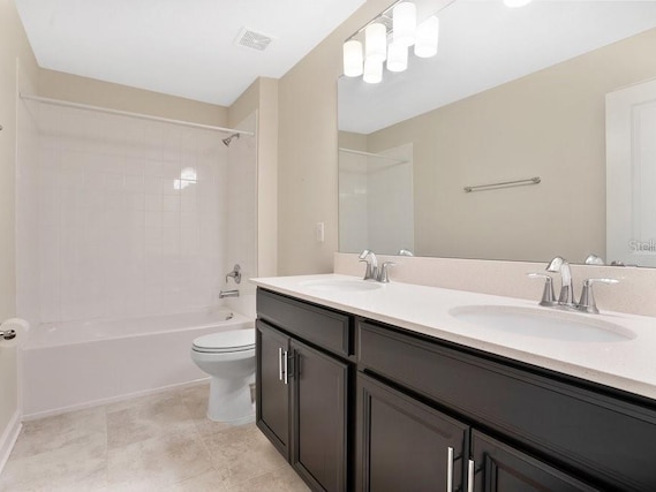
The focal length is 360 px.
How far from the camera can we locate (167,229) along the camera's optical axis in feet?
10.4

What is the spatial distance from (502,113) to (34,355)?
2700 millimetres

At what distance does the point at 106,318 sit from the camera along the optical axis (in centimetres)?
291

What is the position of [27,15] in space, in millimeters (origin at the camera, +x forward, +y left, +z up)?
(2016, 1683, 1290)

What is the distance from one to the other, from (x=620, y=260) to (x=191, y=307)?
3.08 meters

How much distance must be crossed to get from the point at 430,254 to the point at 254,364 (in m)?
1.18

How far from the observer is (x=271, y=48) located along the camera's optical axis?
2.33m

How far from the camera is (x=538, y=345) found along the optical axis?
2.26 ft

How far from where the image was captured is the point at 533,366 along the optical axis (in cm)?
67

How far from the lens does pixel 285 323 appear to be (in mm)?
1517

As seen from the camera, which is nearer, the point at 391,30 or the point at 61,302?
the point at 391,30

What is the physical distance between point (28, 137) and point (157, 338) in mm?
1553

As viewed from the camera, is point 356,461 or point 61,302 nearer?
point 356,461

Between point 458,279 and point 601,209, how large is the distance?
1.75ft

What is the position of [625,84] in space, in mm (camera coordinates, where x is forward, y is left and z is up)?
(1010, -841, 456)

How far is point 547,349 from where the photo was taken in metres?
0.66

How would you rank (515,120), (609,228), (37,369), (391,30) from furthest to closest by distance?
(37,369)
(391,30)
(515,120)
(609,228)

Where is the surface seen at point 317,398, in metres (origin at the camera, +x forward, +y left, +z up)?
(1.29, 0.04, -0.55)

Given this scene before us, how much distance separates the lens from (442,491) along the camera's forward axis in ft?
2.71

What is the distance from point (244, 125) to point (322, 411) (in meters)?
2.45

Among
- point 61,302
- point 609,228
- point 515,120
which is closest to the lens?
point 609,228

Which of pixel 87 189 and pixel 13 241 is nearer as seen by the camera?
pixel 13 241

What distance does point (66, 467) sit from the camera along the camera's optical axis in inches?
64.2
